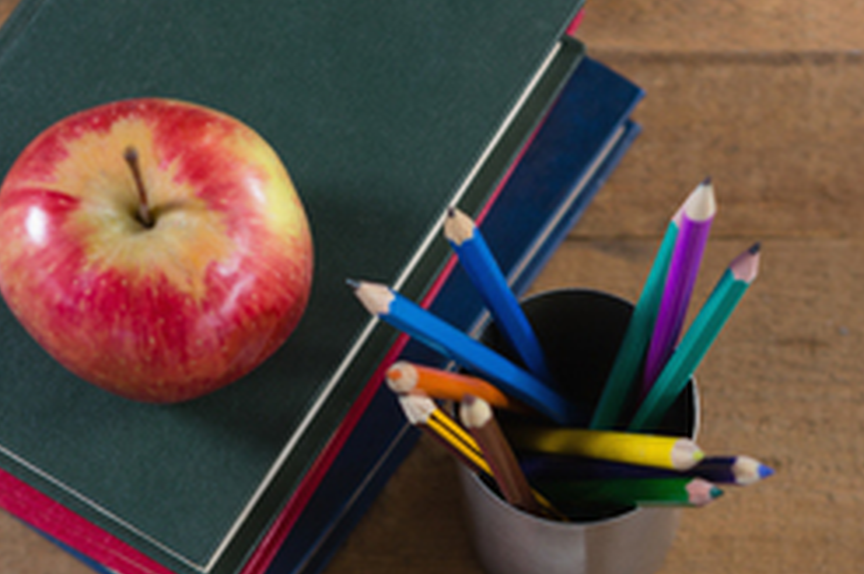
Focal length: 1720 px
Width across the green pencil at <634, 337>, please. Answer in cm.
0.6 cm

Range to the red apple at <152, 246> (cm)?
41.5 cm

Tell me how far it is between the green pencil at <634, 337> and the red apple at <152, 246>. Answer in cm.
11.9 cm

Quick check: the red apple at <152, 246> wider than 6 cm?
yep

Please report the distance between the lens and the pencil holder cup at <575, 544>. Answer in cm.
45.5 cm

